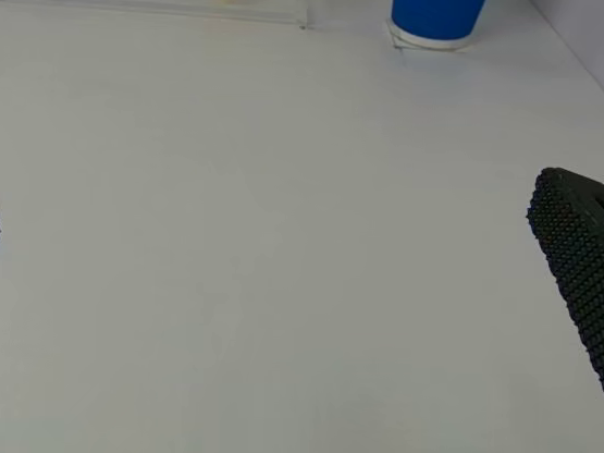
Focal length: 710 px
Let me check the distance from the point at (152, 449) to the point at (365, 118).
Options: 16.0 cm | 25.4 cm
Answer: 25.4 cm
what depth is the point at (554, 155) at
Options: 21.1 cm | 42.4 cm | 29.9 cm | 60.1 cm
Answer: 42.4 cm
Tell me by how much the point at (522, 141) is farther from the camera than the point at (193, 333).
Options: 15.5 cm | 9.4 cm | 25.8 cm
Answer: 15.5 cm
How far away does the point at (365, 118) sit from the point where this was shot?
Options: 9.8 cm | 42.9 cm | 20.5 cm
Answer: 42.9 cm
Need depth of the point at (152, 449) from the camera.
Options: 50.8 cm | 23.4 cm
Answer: 23.4 cm
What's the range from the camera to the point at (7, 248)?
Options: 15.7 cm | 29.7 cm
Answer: 29.7 cm
